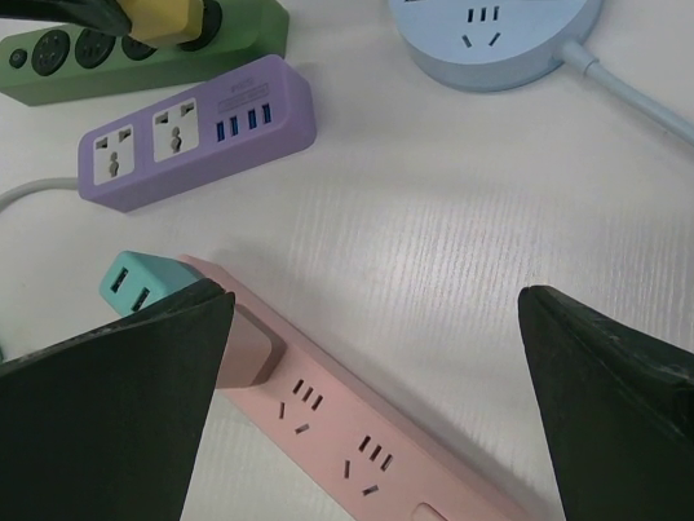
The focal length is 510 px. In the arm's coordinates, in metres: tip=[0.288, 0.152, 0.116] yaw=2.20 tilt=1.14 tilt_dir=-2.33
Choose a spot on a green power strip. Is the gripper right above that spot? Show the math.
Green power strip: pixel (84, 63)
Going straight down, the gripper lands at: (457, 318)
Offset right in the picture ≈ -0.249 m
Offset up in the picture ≈ 0.176 m
Picture right, in the arm's axes = (cos(yaw), sin(yaw)) = (cos(2.20), sin(2.20)) = (-0.589, 0.808)
Picture up, in the arm's axes = (-sin(yaw), cos(yaw)) = (-0.808, -0.589)
Move = offset right · picture right + offset up · picture up = -0.249 · (-0.589, 0.808) + 0.176 · (-0.808, -0.589) = (0.004, -0.305) m
Target = tip + move = (0.288, 0.152) + (0.004, -0.305) = (0.292, -0.153) m
Length of the move = √(0.004² + (-0.305)²) = 0.305 m
Lined up (within 0.02 m)? 0.305 ≥ 0.02, so no
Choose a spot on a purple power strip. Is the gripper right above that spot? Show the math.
Purple power strip: pixel (248, 118)
Going straight down, the gripper lands at: (457, 318)
Offset right in the picture ≈ -0.109 m
Offset up in the picture ≈ 0.112 m
Picture right, in the arm's axes = (cos(yaw), sin(yaw)) = (cos(2.20), sin(2.20)) = (-0.589, 0.808)
Picture up, in the arm's axes = (-sin(yaw), cos(yaw)) = (-0.808, -0.589)
Move = offset right · picture right + offset up · picture up = -0.109 · (-0.589, 0.808) + 0.112 · (-0.808, -0.589) = (-0.026, -0.154) m
Target = tip + move = (0.288, 0.152) + (-0.026, -0.154) = (0.262, -0.002) m
Length of the move = √((-0.026)² + (-0.154)²) = 0.156 m
Lined up (within 0.02 m)? 0.156 ≥ 0.02, so no
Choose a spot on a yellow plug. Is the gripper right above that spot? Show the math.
Yellow plug: pixel (166, 12)
Going straight down, the gripper lands at: (457, 318)
Offset right in the picture ≈ -0.139 m
Offset up in the picture ≈ 0.162 m
Picture right, in the arm's axes = (cos(yaw), sin(yaw)) = (cos(2.20), sin(2.20)) = (-0.589, 0.808)
Picture up, in the arm's axes = (-sin(yaw), cos(yaw)) = (-0.808, -0.589)
Move = offset right · picture right + offset up · picture up = -0.139 · (-0.589, 0.808) + 0.162 · (-0.808, -0.589) = (-0.049, -0.208) m
Target = tip + move = (0.288, 0.152) + (-0.049, -0.208) = (0.239, -0.056) m
Length of the move = √((-0.049)² + (-0.208)²) = 0.214 m
Lined up (within 0.02 m)? 0.214 ≥ 0.02, so no
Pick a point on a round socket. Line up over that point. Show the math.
Round socket: pixel (51, 51)
Going straight down, the gripper lands at: (457, 318)
Offset right in the picture ≈ -0.285 m
Offset up in the picture ≈ 0.194 m
Picture right, in the arm's axes = (cos(yaw), sin(yaw)) = (cos(2.20), sin(2.20)) = (-0.589, 0.808)
Picture up, in the arm's axes = (-sin(yaw), cos(yaw)) = (-0.808, -0.589)
Move = offset right · picture right + offset up · picture up = -0.285 · (-0.589, 0.808) + 0.194 · (-0.808, -0.589) = (0.011, -0.345) m
Target = tip + move = (0.288, 0.152) + (0.011, -0.345) = (0.299, -0.193) m
Length of the move = √(0.011² + (-0.345)²) = 0.345 m
Lined up before the move (within 0.02 m)? 0.345 ≥ 0.02, so no
